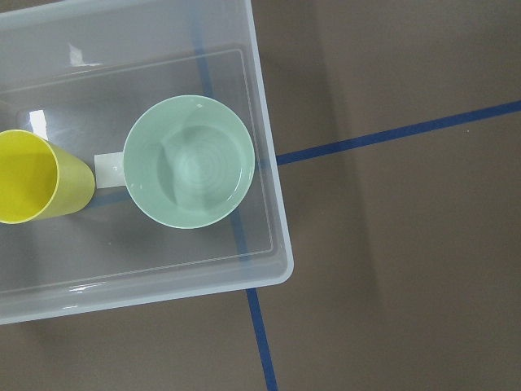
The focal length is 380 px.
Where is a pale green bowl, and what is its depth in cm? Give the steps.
Pixel: (189, 171)
Edges: (188, 95), (188, 228)
Size in pixels = 228 − 95 = 133 px
Actual size ≈ 12.0 cm
Depth = focal length × actual size ÷ size in pixels = 380 × 12.0 ÷ 133 = 34.3 cm
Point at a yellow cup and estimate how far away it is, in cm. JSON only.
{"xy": [32, 178], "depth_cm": 37.1}
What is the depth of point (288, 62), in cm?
38.4
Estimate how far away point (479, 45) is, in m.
0.38
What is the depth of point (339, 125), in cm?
37.8
